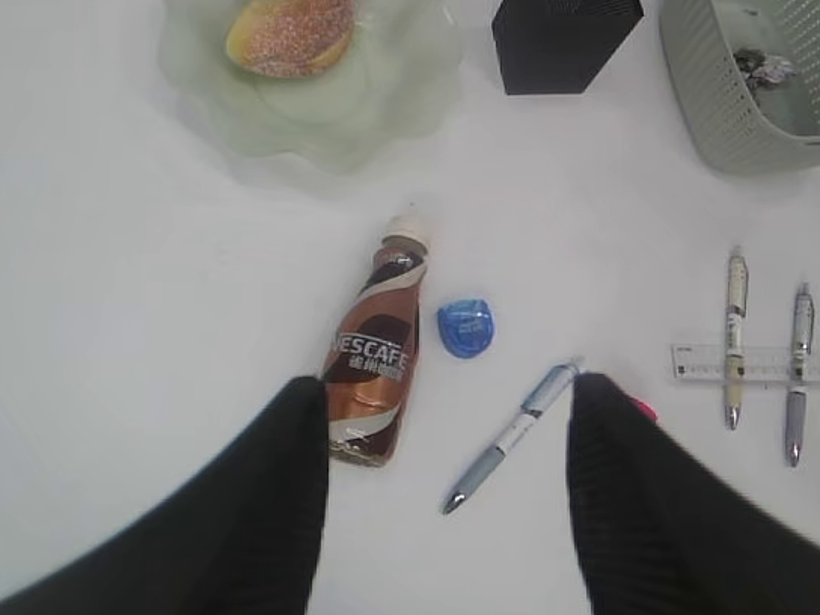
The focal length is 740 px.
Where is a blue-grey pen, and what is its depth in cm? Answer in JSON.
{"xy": [561, 374], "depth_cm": 53.2}
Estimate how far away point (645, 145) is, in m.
0.628
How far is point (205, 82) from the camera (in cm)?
52.4
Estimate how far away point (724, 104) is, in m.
0.576
